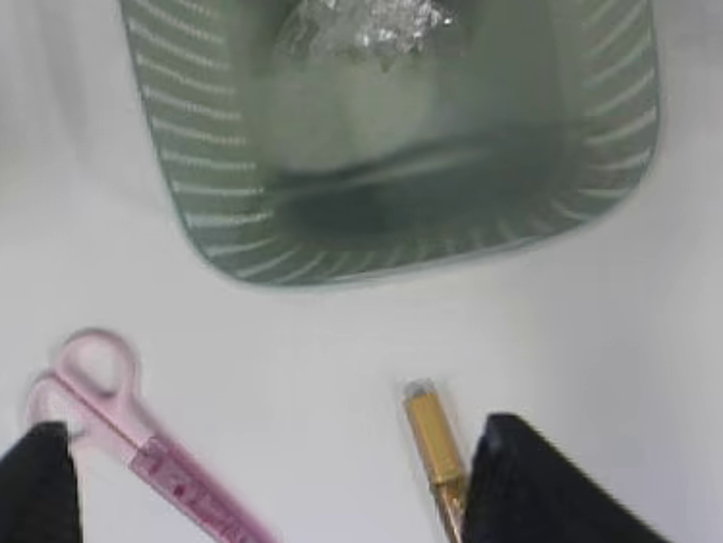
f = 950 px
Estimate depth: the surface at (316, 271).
32.1 cm
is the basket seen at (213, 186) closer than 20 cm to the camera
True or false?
False
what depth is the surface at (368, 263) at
32.9 cm
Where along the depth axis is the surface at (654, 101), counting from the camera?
27.4 cm
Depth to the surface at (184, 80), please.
33.5 cm
